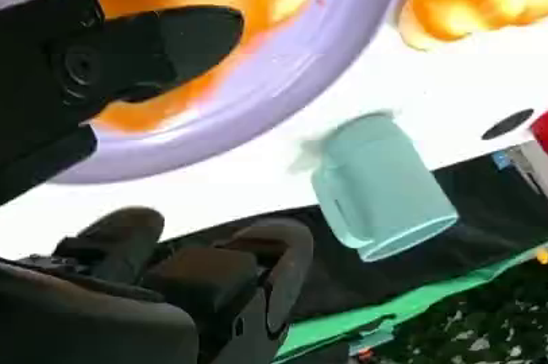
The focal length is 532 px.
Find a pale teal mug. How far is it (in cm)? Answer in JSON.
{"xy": [384, 192], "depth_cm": 38.2}
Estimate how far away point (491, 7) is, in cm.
25.0
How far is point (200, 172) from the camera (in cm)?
39.5
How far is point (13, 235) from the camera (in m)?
0.367
